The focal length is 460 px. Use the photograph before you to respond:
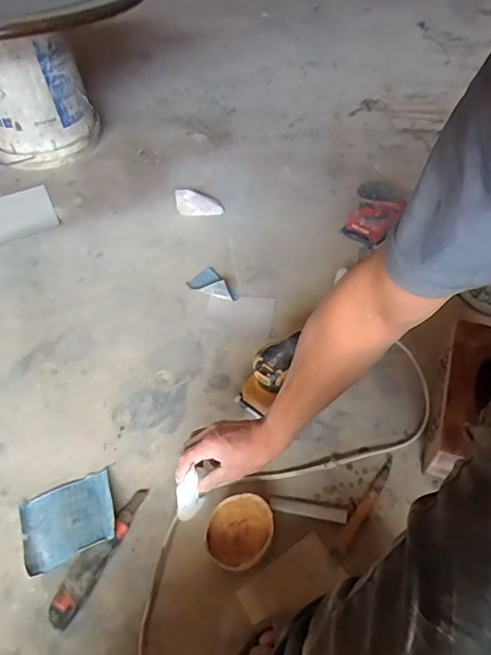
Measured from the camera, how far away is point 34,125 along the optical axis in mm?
1251

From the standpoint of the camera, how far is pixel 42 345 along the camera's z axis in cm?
91.9

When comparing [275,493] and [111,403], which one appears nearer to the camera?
[275,493]

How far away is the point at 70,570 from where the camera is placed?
2.057ft

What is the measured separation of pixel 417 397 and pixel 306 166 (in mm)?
803

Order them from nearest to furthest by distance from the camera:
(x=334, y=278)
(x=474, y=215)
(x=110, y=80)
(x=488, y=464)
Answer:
(x=474, y=215) < (x=488, y=464) < (x=334, y=278) < (x=110, y=80)

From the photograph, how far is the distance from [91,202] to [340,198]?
65.5 centimetres

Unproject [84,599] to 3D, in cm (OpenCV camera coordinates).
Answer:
(-21.4, 36.0, 60.8)

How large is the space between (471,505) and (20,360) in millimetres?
840

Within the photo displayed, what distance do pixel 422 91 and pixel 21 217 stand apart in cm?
134.2

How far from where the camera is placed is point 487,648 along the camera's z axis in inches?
7.65

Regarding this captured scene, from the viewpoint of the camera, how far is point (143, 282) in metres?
0.986

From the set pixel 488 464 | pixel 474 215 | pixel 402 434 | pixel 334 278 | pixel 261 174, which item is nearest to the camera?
pixel 474 215

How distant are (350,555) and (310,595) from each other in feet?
0.248

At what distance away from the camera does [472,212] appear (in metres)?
0.279

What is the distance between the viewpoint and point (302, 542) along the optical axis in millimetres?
645

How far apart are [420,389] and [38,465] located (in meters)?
0.641

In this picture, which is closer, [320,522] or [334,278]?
[320,522]

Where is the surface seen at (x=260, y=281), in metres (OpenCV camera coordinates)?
(0.033, -0.102, 1.017)

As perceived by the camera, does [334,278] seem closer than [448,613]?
No

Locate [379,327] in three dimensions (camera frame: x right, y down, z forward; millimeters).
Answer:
(128, 0, 436)

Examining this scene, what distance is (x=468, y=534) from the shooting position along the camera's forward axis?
251mm

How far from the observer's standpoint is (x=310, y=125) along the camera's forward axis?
1455 mm
